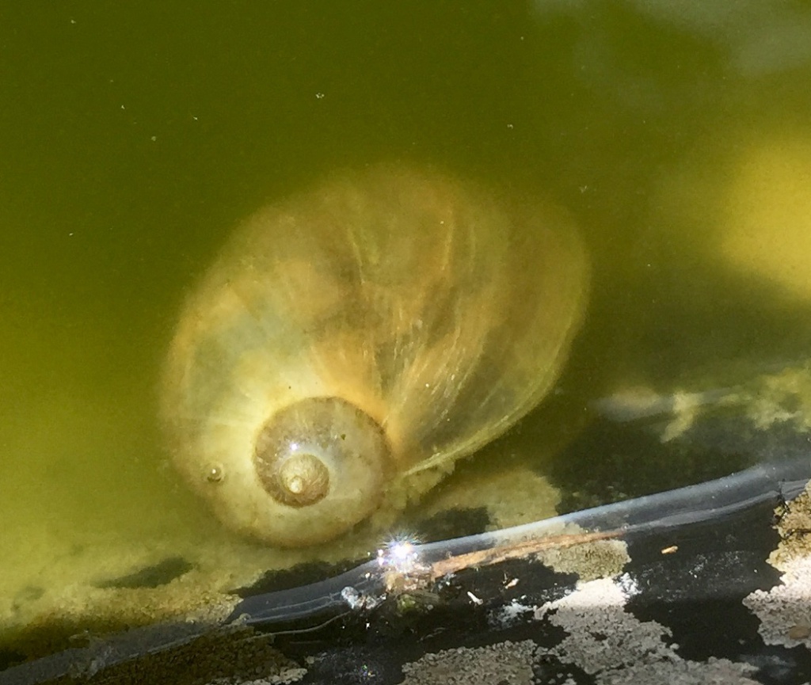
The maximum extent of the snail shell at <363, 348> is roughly 4.1 centimetres.
